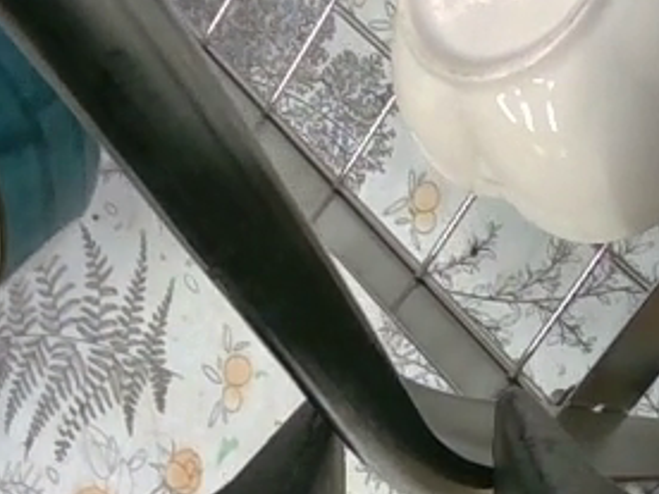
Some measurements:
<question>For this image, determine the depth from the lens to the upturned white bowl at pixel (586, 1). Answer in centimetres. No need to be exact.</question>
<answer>around 19 cm</answer>
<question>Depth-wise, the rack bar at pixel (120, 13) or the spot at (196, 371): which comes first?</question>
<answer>the rack bar at pixel (120, 13)</answer>
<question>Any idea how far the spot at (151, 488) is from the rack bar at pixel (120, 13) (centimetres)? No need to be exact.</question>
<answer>around 33 cm</answer>
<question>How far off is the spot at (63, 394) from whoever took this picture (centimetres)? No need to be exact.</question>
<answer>around 43 cm</answer>
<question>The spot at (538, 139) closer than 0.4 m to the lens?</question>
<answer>yes</answer>
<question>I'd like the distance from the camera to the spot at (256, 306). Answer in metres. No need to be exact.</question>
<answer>around 0.09 m</answer>
